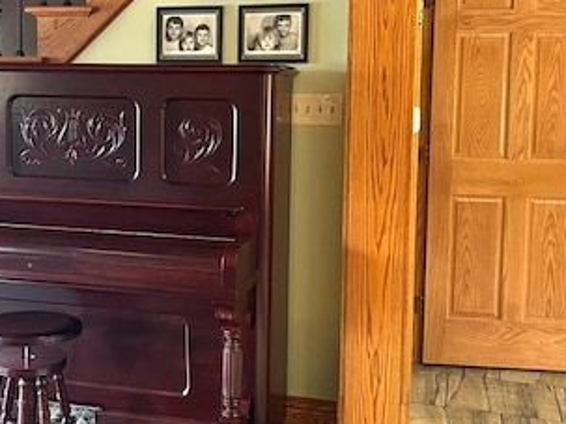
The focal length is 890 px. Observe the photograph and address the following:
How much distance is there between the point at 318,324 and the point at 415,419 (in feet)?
2.02

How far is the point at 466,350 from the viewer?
4.48m

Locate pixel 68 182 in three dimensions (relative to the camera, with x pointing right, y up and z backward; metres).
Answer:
(-0.79, 0.11, -3.18)

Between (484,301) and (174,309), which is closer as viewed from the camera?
(174,309)

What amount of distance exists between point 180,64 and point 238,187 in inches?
19.7

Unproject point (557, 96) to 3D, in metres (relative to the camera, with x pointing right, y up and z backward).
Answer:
(1.26, 0.54, -4.29)

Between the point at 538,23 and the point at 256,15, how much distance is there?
1.55 meters

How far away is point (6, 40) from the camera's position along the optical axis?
436 cm

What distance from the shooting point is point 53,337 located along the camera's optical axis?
286cm

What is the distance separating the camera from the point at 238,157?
3055 mm

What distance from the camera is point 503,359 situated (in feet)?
14.7

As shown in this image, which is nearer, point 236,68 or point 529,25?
point 236,68

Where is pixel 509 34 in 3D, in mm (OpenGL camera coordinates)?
(1045, 833, -4267)

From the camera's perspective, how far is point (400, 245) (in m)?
3.16

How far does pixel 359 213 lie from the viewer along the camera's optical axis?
3180 millimetres

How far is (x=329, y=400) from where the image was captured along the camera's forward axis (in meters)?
3.53

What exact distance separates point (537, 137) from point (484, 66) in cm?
41

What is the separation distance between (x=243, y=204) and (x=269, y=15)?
773mm

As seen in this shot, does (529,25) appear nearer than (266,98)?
No

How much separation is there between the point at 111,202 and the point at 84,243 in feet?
0.97

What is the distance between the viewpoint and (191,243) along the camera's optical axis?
114 inches
